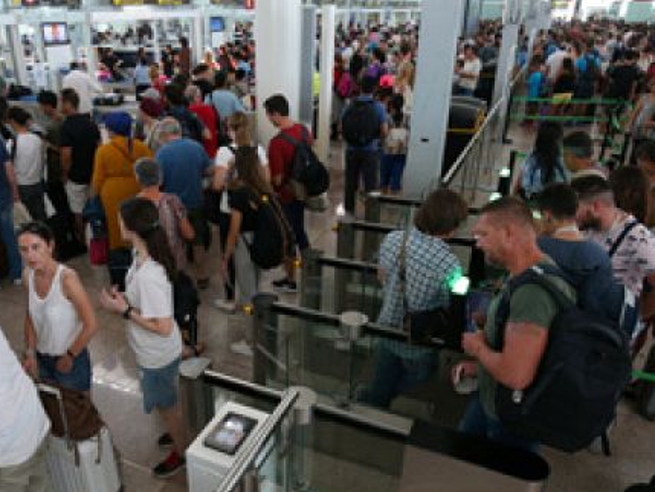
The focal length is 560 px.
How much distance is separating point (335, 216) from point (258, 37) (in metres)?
2.59

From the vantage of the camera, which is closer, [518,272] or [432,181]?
[518,272]

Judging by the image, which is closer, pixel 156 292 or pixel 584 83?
pixel 156 292

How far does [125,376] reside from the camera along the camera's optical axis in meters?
4.20

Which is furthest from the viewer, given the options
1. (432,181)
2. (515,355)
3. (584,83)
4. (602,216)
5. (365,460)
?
(584,83)

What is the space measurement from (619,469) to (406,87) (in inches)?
315

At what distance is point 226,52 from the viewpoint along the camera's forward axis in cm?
1358

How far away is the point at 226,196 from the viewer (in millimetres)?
4447

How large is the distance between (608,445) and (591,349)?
1.97 meters

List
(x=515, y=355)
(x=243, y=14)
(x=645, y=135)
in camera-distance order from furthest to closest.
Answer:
(x=243, y=14) → (x=645, y=135) → (x=515, y=355)

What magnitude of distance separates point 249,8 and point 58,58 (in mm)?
7502

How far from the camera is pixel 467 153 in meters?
6.66

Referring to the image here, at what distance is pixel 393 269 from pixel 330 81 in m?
6.86

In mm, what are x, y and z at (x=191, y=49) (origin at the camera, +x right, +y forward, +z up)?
(-4438, 17779, 6305)

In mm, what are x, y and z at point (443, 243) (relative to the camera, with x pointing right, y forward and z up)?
(608, 3113, 8)

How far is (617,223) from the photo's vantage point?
3494 millimetres

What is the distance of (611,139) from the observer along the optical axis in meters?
11.7

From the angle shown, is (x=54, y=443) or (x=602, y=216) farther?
(x=602, y=216)

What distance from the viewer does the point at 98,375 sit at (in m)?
4.20

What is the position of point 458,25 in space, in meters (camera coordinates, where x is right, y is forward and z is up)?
(1.33, 6.14, 2.29)

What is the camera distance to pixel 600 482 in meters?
3.45

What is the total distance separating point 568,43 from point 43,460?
65.7ft

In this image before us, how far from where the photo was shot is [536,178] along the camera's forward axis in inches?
226
